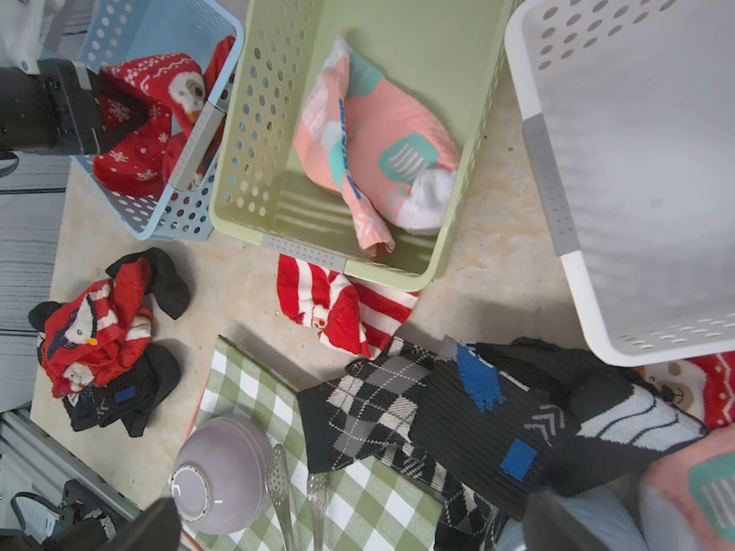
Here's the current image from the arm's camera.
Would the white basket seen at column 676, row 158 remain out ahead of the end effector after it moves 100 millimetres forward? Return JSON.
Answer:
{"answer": true}
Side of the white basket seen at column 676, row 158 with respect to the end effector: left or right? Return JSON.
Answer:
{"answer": "right"}
